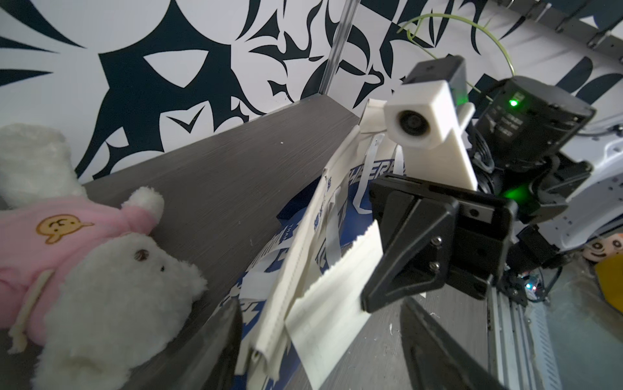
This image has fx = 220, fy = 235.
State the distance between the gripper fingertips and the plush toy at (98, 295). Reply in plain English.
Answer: The straight-line distance between the gripper tips and the plush toy at (98, 295) is 21.4 cm.
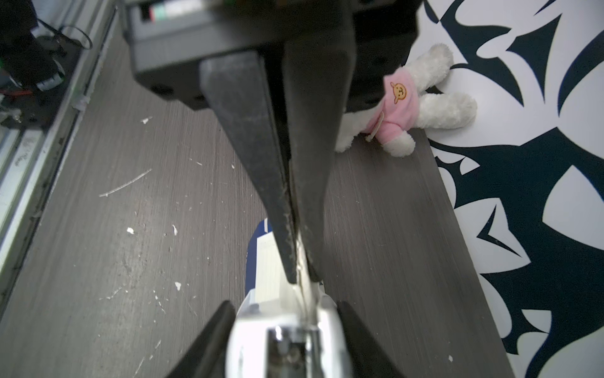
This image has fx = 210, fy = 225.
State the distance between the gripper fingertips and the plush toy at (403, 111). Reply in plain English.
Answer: The straight-line distance between the gripper tips and the plush toy at (403, 111) is 43.1 cm.
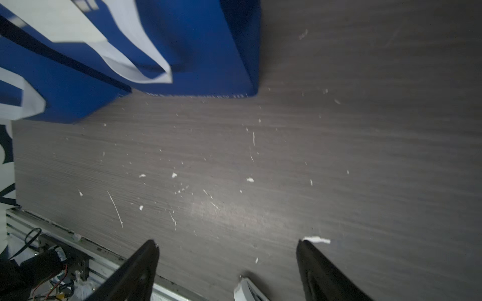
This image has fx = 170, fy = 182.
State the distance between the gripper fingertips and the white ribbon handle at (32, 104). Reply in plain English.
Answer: The straight-line distance between the gripper tips and the white ribbon handle at (32, 104) is 36.9 cm.
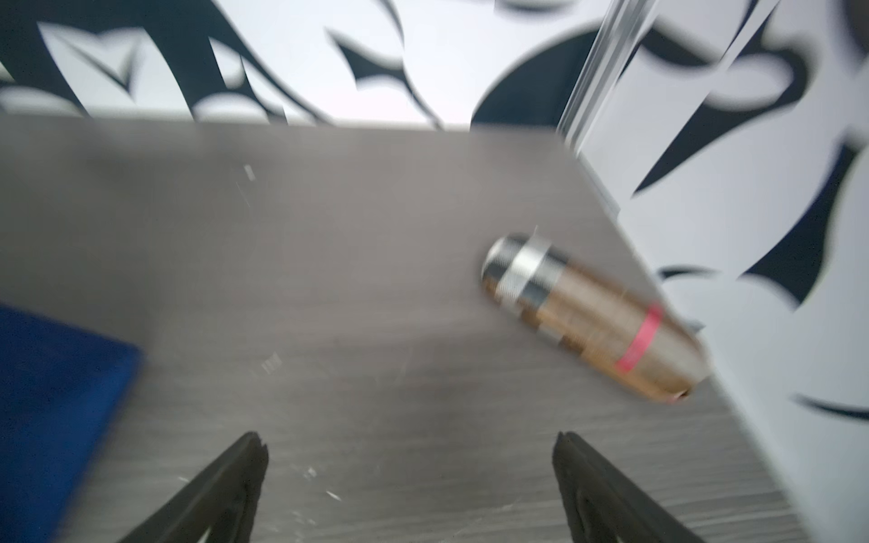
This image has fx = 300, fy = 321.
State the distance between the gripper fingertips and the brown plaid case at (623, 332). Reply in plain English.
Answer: The straight-line distance between the gripper tips and the brown plaid case at (623, 332) is 17.9 cm.
